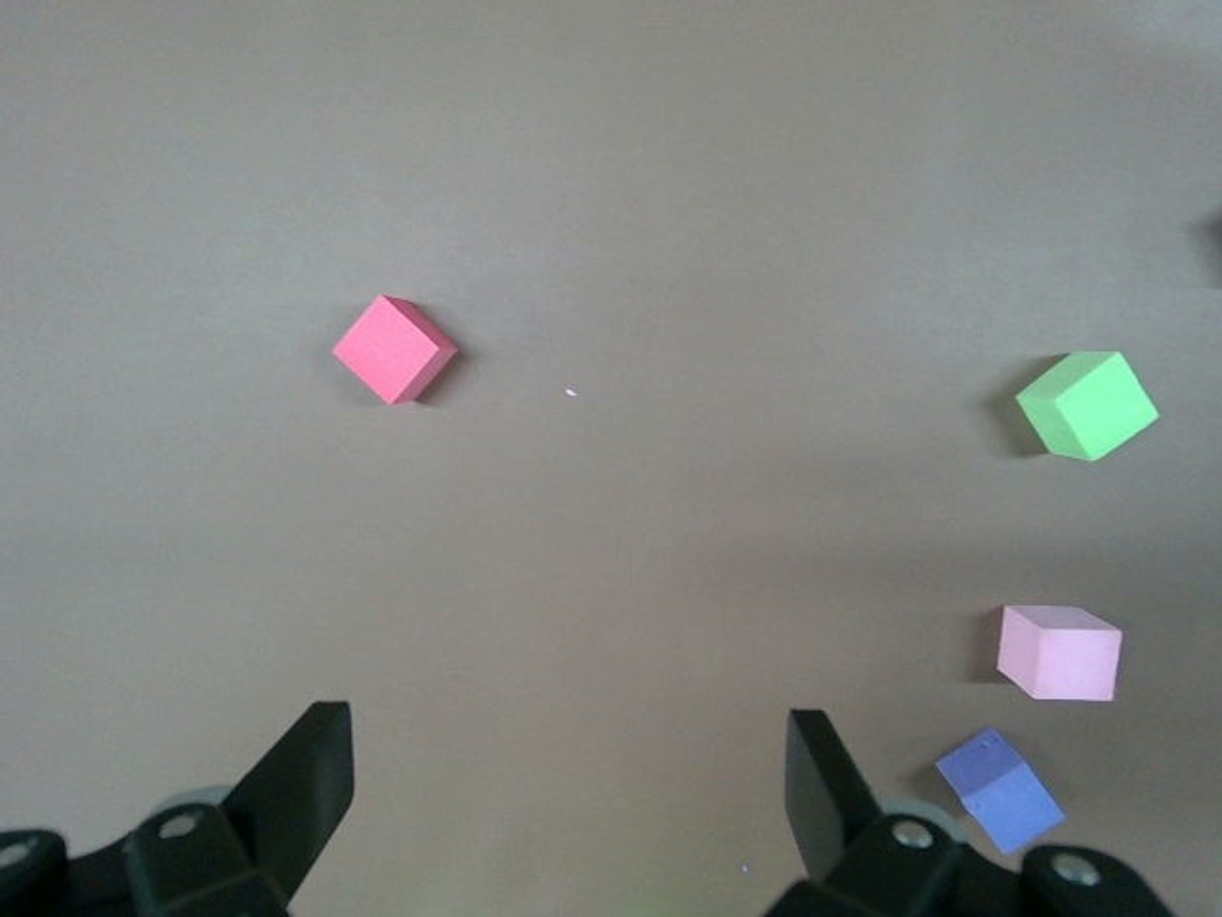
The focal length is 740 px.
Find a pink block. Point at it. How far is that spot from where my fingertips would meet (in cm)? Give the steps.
Where the fingertips would meet: pixel (570, 746), depth ≈ 16.4 cm
Pink block: pixel (392, 348), depth ≈ 56.9 cm
Forward = object depth − fingertip depth = 56.9 − 16.4 = 40.5 cm
Right of the fingertips ≈ -16.2 cm
Down from the fingertips ≈ -15.3 cm
Total distance = √(forward² + right² + down²) = √(40.5² + (-16.2)² + (-15.3)²) = 46.2 cm
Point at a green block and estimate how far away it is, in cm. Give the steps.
Position in the image: (1089, 405)
Edge pixels: (1060, 363), (1115, 448)
Size in the image = √((1115 − 1060)² + (448 − 363)²) = 101 px
Actual size ≈ 8.0 cm
Distance = focal length × actual size / size in the image = 740 × 8.0 / 101 = 58.6 cm
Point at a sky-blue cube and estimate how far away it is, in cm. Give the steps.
Position in the image: (999, 788)
Edge pixels: (971, 812), (1029, 769)
Size in the image = √((1029 − 971)² + (812 − 769)²) = 72 px
Actual size ≈ 5.9 cm
Distance = focal length × actual size / size in the image = 740 × 5.9 / 72 = 60.6 cm
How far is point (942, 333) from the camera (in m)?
0.613
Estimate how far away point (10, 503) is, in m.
0.649
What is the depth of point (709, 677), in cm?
65.7
